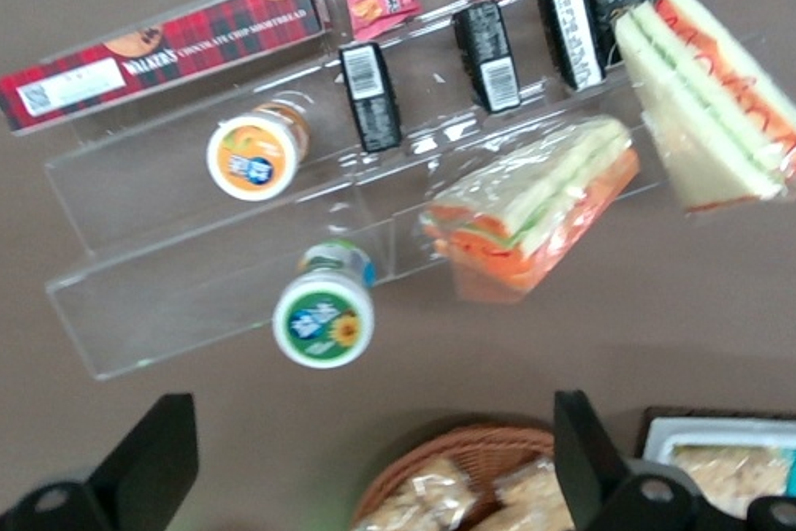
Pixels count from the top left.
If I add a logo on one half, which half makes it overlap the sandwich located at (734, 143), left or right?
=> Right
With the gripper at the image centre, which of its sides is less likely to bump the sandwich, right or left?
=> Left
